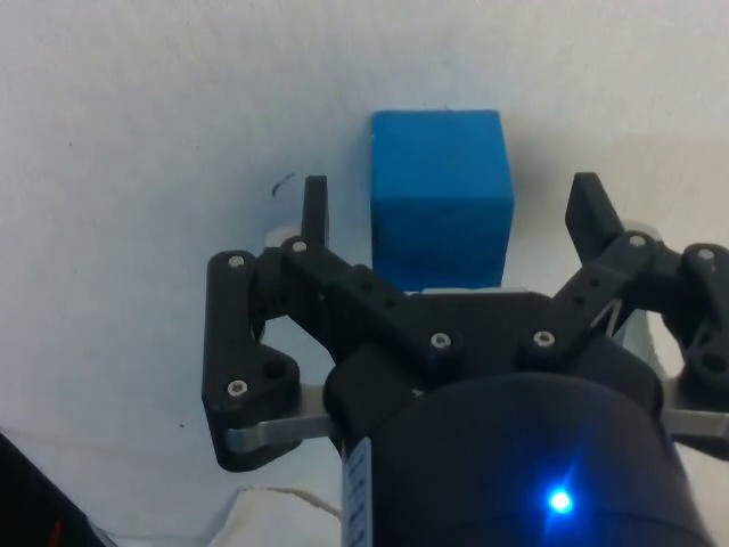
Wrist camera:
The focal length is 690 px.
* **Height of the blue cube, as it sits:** 5.2 cm
